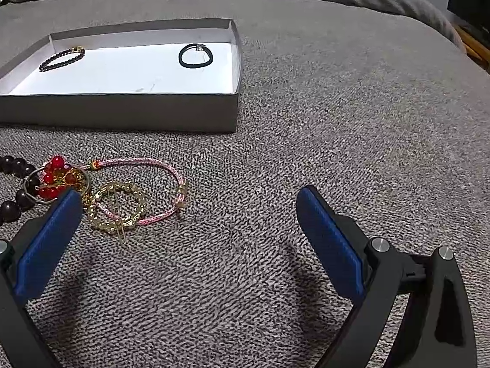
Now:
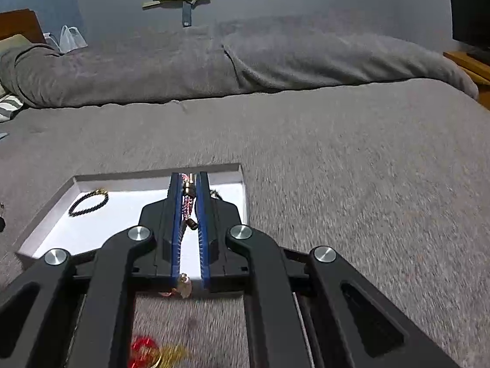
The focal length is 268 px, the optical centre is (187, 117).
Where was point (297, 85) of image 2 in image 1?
out of view
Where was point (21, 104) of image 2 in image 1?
[0, 0]
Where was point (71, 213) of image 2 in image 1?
[42, 68]
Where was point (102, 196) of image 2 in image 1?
[78, 53]
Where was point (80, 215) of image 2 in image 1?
[51, 69]
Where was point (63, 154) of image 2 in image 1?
[40, 29]
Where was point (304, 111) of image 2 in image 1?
[294, 10]
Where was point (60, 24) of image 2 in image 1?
out of view
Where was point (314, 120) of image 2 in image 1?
[304, 17]
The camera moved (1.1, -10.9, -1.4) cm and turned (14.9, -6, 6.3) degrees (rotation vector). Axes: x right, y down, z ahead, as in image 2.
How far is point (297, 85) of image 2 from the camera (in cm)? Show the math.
Same point in image 1: out of view, so can't triangulate
Estimated depth ≈ 67.7 cm
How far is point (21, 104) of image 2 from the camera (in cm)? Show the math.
Same point in image 1: (0, 0)
Lens distortion: too large to triangulate
Estimated depth ≈ 101.9 cm
